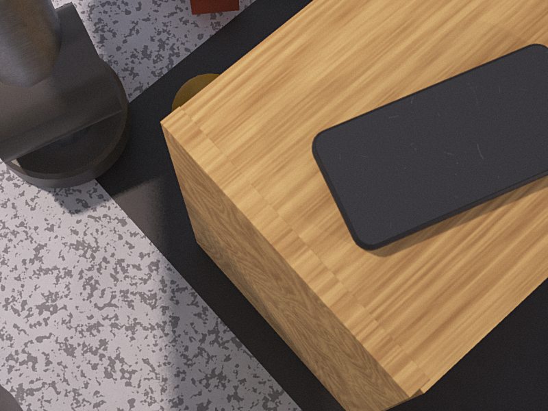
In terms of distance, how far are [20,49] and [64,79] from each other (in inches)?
1.74

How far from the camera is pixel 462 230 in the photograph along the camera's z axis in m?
0.520

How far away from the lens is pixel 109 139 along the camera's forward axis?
2.669ft

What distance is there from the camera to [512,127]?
528 millimetres

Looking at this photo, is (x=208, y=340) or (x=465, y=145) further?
(x=208, y=340)

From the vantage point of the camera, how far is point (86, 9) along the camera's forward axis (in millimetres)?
888

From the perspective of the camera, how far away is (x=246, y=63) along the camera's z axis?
1.792ft

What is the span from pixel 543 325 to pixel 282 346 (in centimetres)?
23.0

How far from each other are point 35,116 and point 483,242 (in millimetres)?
381

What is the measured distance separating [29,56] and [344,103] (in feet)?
0.919

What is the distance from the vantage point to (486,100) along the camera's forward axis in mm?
532

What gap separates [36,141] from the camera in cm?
74.6

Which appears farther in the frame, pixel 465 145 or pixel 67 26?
pixel 67 26

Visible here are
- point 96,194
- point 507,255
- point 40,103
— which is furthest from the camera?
point 96,194

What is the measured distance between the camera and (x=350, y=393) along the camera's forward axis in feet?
2.244

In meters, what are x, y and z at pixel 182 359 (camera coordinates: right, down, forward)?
(-0.079, 0.134, 0.798)

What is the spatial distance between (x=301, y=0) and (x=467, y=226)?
43.4 cm

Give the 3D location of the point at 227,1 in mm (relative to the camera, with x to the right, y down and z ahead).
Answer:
(-44, -192, 869)

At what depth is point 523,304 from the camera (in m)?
0.813

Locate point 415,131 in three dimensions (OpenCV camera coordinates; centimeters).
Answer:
(8.1, -4.3, 52.7)

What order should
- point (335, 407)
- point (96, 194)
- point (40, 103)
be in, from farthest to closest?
1. point (96, 194)
2. point (335, 407)
3. point (40, 103)

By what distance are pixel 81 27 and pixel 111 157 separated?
0.459 ft
